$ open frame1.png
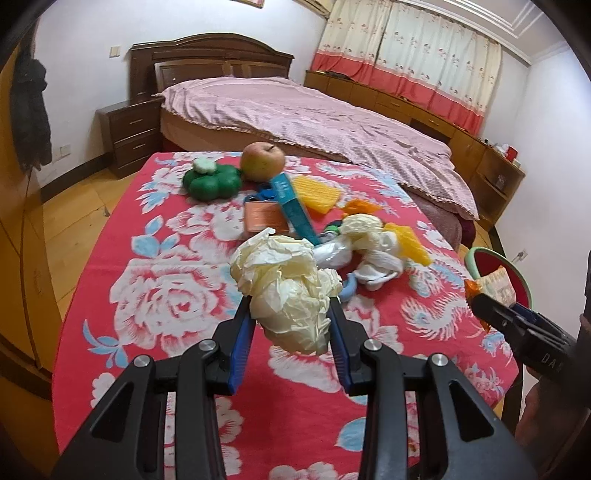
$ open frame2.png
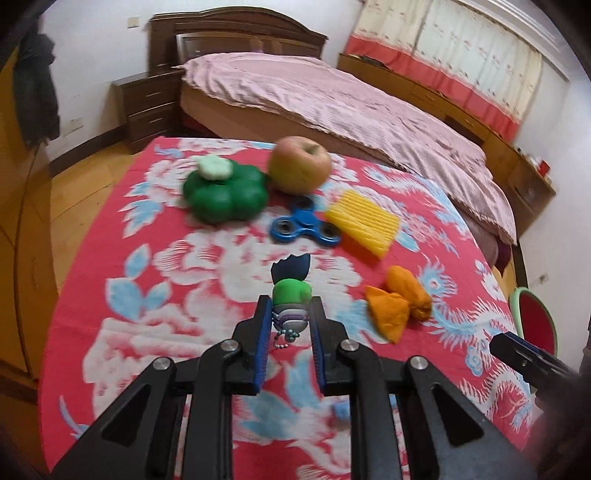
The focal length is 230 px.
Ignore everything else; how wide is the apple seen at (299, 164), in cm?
In reality, the apple seen at (299, 164) is 6.6 cm wide.
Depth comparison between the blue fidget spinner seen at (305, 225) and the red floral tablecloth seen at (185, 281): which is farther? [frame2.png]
Out of the blue fidget spinner seen at (305, 225) and the red floral tablecloth seen at (185, 281), the one further from the camera is the blue fidget spinner.
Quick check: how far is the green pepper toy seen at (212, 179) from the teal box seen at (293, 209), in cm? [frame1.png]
The estimated distance from the teal box seen at (293, 209) to the green pepper toy seen at (212, 179) is 15.9 cm.
